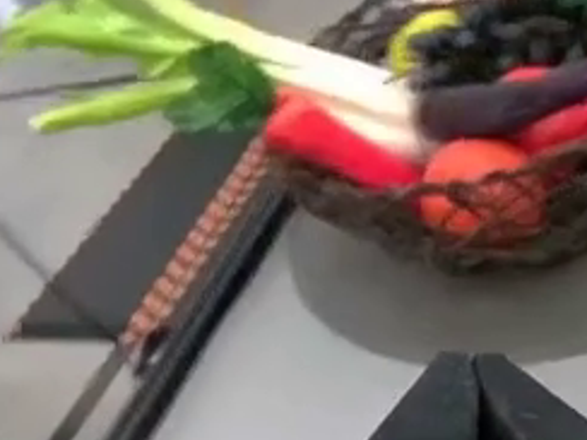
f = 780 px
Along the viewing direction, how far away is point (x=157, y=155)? 296.0 centimeters
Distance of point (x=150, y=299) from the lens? 224.8 centimeters
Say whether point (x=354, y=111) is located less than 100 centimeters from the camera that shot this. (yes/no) yes
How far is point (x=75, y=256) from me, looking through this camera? 261.1 centimeters
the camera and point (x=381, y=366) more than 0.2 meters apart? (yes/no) yes
